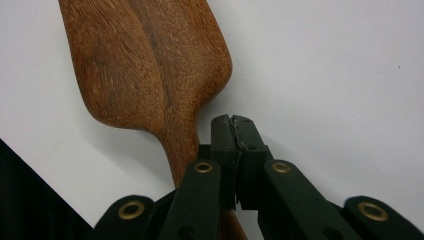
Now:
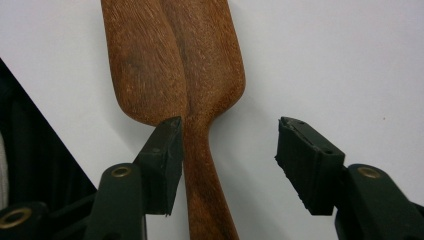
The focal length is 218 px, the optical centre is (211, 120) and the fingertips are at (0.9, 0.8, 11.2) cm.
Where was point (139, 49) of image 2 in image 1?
[102, 43]
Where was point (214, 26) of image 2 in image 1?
[185, 6]
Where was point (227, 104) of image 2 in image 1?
[213, 88]
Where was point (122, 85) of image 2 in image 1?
[88, 87]
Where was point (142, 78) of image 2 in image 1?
[109, 74]
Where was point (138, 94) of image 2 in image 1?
[106, 93]
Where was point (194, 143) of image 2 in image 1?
[179, 140]
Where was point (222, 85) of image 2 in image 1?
[203, 67]
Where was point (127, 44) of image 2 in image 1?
[89, 41]
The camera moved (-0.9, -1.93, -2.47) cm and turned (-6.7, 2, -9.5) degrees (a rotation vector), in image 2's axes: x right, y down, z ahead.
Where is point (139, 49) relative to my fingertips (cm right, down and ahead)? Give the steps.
Match in image 1: (102, 43)
Lens distortion: small
Corrected for the turn = (102, 43) rotated by (6.7, -2, 9.5) degrees = (103, -8)
Disparity in y = -8 − 49 = -57 px
Pixels from centre = -8 − 120 = -128 px
Depth = (focal length × move down − pixels from centre × move ahead) ÷ disparity = (218 × (-1.93) − (-128) × (-2.47)) ÷ (-57) = (-420.74 − 316.16) ÷ (-57) = -736.9 ÷ (-57) = 12.9 cm
Right of the camera = (x − centre x) × depth ÷ focal length = (139 − 211) × 12.9 ÷ 218 = -4.3 cm
Down from the camera = (y − centre y) × depth ÷ focal length = (49 − 120) × 12.9 ÷ 218 = -4.2 cm
From the fingertips = (right, down, depth) − fingertips = (-4.3, -4.2, 12.9) − (0.9, 0.8, 11.2) = (-5.2, -5.0, 1.7) cm
Is that point where the fingertips would close? no
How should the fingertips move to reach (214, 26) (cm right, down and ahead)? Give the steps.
Match in image 1: (185, 6)
Lens distortion: small
Corrected for the turn = (185, 6) rotated by (6.7, -2, 9.5) degrees = (198, -33)
Disparity in y = -33 − 26 = -59 px
Pixels from centre = -33 − 120 = -153 px
Depth = (focal length × move down − pixels from centre × move ahead) ÷ disparity = (218 × (-1.93) − (-153) × (-2.47)) ÷ (-59) = (-420.74 − 377.91) ÷ (-59) = -798.65 ÷ (-59) = 13.5 cm
Right of the camera = (x − centre x) × depth ÷ focal length = (214 − 211) × 13.5 ÷ 218 = 0.2 cm
Down from the camera = (y − centre y) × depth ÷ focal length = (26 − 120) × 13.5 ÷ 218 = -5.8 cm
From the fingertips = (right, down, depth) − fingertips = (0.2, -5.8, 13.5) − (0.9, 0.8, 11.2) = (-0.7, -6.6, 2.3) cm
Is that point where the fingertips would close? no
